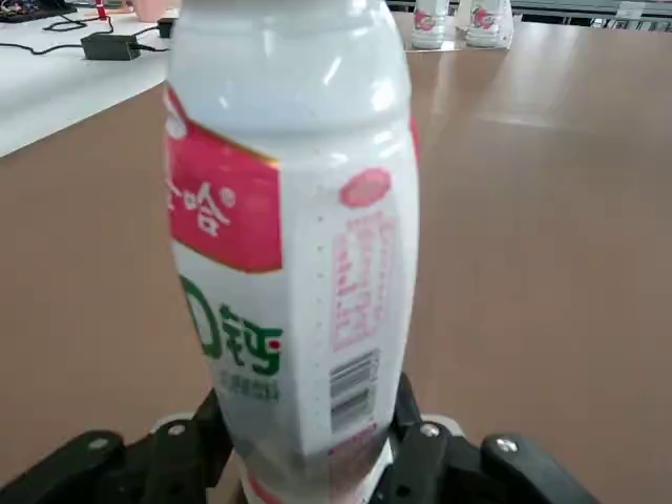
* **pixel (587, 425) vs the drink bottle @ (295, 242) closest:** drink bottle @ (295, 242)
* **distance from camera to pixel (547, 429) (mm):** 193
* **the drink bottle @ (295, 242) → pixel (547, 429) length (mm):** 184
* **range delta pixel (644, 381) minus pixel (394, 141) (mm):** 144
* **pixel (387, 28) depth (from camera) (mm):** 69
